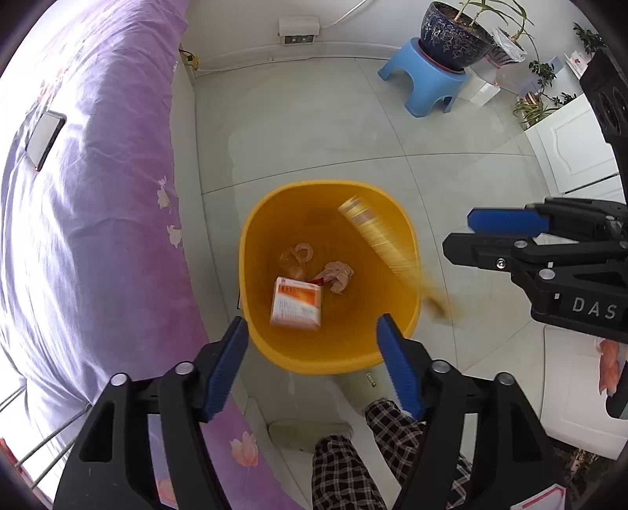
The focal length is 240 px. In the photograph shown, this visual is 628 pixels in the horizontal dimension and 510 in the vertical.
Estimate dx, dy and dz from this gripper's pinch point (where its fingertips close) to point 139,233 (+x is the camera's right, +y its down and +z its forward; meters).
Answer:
(-0.164, -0.058, 0.054)

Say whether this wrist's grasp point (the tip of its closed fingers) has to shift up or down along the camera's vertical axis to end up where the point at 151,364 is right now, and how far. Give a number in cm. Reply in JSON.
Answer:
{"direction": "down", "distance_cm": 5.8}

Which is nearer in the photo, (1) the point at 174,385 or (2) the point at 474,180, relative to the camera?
(1) the point at 174,385

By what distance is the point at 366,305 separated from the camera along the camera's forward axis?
41.6 centimetres

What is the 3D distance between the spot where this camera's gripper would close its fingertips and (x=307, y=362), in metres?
0.142

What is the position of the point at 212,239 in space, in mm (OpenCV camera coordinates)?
(-269, -52, 610)

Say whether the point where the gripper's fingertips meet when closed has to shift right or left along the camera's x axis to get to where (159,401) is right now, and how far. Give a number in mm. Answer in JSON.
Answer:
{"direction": "left", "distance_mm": 48}

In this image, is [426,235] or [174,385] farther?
[426,235]

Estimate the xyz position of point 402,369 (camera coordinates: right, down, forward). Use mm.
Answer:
(34, 42, 80)

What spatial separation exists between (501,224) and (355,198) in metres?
0.204

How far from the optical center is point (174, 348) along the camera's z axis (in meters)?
0.192

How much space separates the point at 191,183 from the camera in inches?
21.23

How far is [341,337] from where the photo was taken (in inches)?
13.92

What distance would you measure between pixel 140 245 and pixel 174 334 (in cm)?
9.1

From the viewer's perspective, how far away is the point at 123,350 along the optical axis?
0.463 feet

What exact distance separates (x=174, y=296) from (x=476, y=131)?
121.3cm

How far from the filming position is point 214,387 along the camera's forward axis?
0.230ft

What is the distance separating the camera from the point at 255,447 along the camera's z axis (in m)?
0.244

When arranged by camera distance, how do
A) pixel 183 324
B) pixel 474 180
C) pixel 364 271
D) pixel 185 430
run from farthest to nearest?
pixel 474 180, pixel 364 271, pixel 183 324, pixel 185 430

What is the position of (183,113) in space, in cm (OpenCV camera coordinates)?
(-35.9, -40.2, 51.3)

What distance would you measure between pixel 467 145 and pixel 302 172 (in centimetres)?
70.9

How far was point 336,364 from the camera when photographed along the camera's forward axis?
0.249 m

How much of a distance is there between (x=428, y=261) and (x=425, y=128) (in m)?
0.506

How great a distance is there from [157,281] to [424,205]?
0.738 metres

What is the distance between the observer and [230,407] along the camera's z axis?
237 mm

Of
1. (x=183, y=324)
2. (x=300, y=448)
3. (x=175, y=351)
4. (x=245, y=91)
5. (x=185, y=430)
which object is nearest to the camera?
(x=185, y=430)

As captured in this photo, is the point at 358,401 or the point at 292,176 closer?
the point at 358,401
